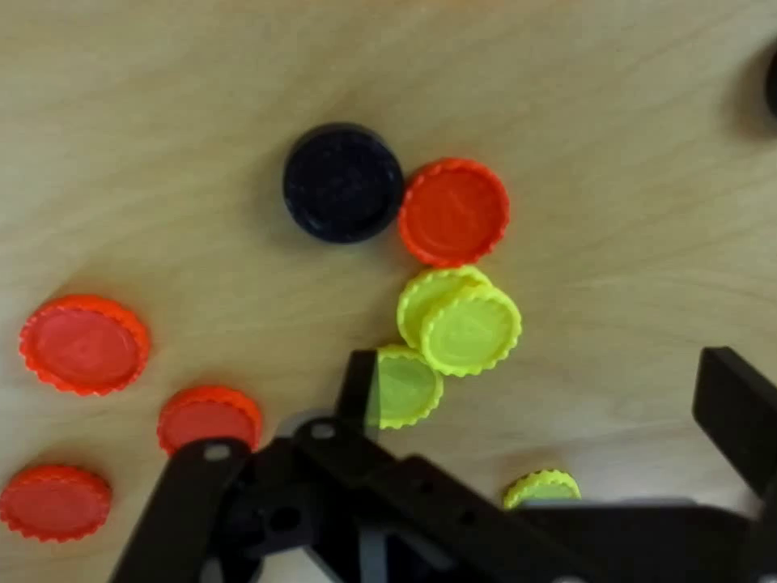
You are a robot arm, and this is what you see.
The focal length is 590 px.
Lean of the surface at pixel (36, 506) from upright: 89 deg
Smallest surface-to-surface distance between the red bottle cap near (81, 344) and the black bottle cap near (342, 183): 5.6 cm
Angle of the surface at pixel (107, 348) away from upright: 88 deg
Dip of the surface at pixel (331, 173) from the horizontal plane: 2 deg
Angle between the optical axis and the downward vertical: 33 deg
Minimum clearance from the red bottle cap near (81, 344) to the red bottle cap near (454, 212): 7.9 cm
